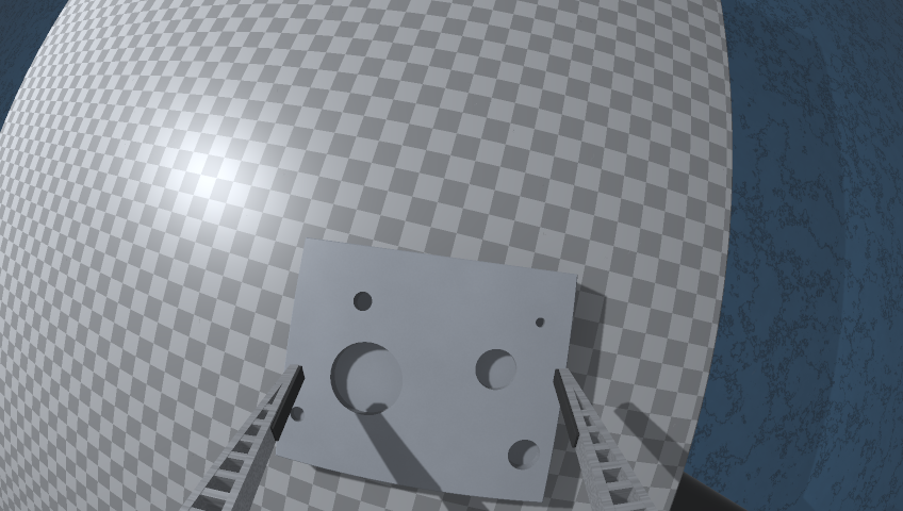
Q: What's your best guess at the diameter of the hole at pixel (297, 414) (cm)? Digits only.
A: 0.8
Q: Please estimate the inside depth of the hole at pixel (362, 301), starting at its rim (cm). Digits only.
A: 0.8
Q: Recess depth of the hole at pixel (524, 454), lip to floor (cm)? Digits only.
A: 0.8
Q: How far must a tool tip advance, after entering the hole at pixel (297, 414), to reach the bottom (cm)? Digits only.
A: 0.5
